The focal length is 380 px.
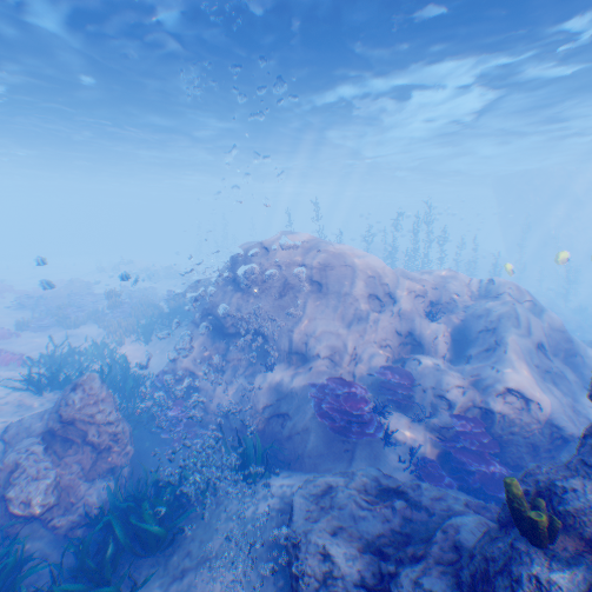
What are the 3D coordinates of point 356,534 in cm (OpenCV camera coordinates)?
(80, 330, 560)

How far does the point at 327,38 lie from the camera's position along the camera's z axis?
519 inches

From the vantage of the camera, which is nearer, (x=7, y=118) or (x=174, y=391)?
(x=174, y=391)

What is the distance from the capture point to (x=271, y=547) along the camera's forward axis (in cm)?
619

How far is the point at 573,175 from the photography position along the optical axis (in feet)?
136

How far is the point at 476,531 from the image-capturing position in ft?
18.3

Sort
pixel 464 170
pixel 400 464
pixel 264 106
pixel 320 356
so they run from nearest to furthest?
pixel 400 464, pixel 320 356, pixel 264 106, pixel 464 170

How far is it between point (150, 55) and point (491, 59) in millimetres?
13837

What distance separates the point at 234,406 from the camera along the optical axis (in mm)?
11410

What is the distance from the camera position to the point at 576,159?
120 ft

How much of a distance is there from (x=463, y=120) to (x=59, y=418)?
25982mm

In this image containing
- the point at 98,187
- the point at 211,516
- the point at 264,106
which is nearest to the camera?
the point at 211,516

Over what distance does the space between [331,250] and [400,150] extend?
23.8 m

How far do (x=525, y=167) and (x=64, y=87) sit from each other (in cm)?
4330

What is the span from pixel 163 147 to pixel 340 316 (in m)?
26.7

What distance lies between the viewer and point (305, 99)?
19520 millimetres

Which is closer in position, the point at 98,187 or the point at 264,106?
the point at 264,106

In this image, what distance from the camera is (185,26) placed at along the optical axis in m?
12.1

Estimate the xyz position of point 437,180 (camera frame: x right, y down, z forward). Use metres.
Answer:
(18.93, -15.85, 51.76)

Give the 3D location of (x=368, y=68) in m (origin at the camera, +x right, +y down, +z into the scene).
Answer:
(3.10, -9.85, 15.86)

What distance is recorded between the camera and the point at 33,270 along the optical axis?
1805 inches

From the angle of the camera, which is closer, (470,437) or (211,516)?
(211,516)

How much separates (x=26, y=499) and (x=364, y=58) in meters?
17.4
